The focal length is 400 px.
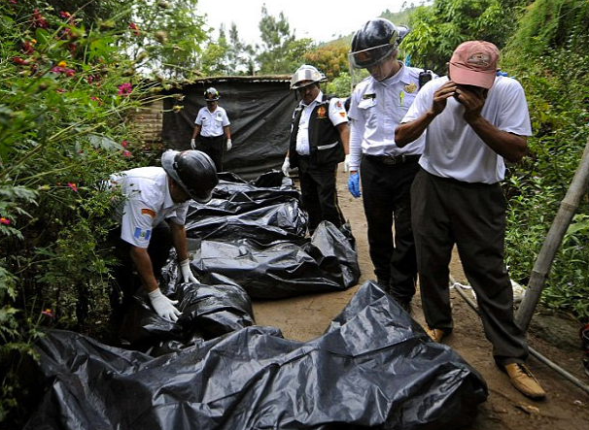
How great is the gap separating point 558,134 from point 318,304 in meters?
2.13

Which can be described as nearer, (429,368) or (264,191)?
(429,368)

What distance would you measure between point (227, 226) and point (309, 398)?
2397mm

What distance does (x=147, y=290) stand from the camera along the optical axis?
2.20 meters

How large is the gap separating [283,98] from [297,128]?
3962mm

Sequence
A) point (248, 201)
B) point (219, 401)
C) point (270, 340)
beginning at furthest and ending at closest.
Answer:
point (248, 201) → point (270, 340) → point (219, 401)

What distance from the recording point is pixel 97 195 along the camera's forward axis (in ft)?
5.51

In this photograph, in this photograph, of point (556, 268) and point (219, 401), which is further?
point (556, 268)

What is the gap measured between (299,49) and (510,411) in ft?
104

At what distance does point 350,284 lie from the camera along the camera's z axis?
3.11 metres

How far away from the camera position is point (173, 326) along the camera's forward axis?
6.57 ft

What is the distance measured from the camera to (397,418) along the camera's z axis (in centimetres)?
146

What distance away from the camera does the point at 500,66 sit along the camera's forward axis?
5193 mm

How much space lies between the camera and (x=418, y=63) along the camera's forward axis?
9963mm

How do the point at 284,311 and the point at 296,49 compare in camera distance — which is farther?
the point at 296,49

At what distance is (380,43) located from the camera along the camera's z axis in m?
2.36

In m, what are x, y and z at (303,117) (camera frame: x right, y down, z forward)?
(0.09, -0.91, 3.76)

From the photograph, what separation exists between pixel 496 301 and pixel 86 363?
1790mm

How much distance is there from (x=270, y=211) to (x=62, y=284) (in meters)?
2.62

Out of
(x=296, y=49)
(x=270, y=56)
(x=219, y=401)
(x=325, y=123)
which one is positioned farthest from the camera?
(x=270, y=56)

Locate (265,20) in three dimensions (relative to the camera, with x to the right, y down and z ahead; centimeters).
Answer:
(-268, -1821, 3773)

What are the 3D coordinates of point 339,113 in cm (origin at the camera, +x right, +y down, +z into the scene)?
(40, -91, 358)

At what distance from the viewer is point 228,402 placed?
4.66ft
